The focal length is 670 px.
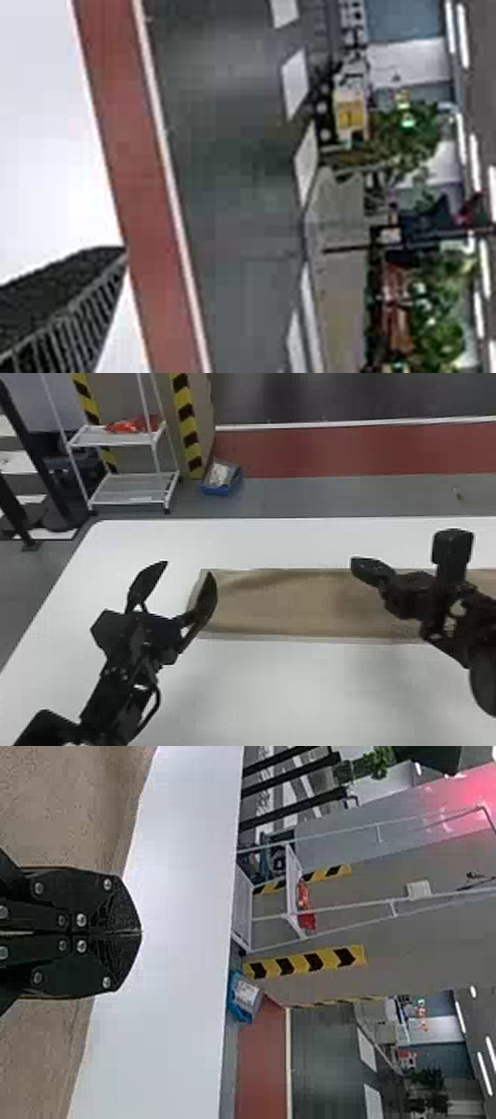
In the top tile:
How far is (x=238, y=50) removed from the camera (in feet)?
16.13

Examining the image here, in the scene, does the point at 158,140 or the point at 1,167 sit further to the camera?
the point at 158,140

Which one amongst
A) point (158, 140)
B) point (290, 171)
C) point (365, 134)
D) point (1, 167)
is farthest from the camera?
point (365, 134)

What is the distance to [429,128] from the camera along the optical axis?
932.0 cm

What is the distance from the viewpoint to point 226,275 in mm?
4066

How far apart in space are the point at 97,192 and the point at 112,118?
2.23m

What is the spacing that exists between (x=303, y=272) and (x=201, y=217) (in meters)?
3.03

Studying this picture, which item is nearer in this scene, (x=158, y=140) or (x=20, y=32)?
(x=20, y=32)

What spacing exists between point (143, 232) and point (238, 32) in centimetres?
246.6

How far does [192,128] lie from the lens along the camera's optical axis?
368.6 centimetres

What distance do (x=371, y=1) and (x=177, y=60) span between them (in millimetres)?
9117

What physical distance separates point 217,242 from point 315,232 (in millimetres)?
3213

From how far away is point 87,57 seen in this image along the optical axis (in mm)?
2542

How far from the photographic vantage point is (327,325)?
7.39 metres

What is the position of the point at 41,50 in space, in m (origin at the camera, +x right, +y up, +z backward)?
(-0.139, 0.094, -0.484)

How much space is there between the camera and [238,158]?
4610mm

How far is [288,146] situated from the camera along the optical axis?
653.7 cm

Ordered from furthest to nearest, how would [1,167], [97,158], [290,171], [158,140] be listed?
[290,171], [158,140], [97,158], [1,167]

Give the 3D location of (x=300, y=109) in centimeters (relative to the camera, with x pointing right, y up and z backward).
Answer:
(59.8, 86.5, -748.3)

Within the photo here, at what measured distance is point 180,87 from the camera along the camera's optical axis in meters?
3.56

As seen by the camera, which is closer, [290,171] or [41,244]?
[41,244]

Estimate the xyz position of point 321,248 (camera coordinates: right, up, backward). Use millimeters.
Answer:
(798, -643, -7137)

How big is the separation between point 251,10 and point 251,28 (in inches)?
7.36
